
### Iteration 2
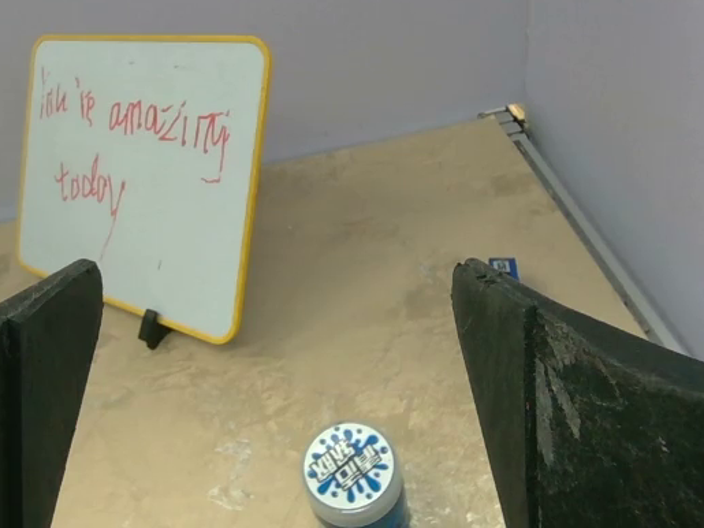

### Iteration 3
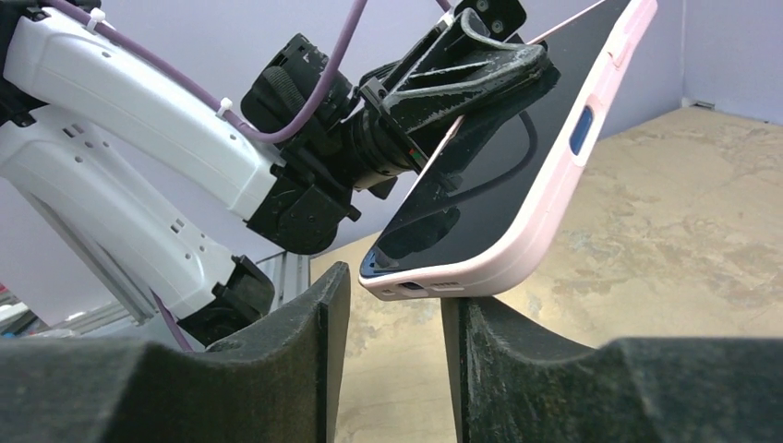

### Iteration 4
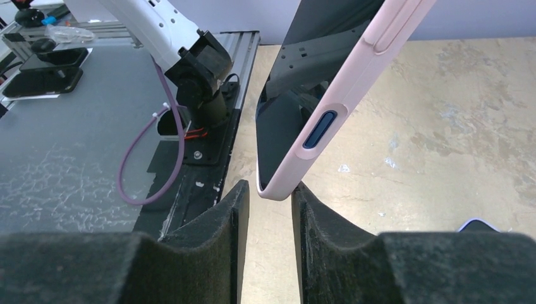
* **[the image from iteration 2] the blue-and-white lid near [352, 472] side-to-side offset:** right: 4.5 centimeters
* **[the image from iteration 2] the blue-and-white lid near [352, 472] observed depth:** 37.4 centimeters
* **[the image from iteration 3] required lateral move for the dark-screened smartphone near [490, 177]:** right
